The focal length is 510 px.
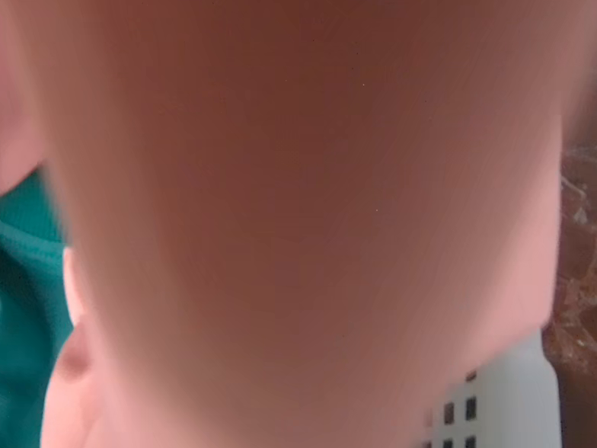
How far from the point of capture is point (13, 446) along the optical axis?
14.8 centimetres

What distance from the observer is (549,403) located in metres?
0.166

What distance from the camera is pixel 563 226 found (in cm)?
30.5

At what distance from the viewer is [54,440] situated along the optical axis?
10.9cm

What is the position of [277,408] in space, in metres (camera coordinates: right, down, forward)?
(-0.003, 0.021, 0.068)

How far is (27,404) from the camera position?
15.6cm

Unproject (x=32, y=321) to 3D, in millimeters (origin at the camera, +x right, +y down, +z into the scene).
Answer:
(-88, 29, 165)

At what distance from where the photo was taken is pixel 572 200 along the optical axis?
12.27 inches

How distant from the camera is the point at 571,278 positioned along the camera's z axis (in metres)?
0.292

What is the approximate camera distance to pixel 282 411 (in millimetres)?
68

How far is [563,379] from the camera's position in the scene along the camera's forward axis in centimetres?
27.1
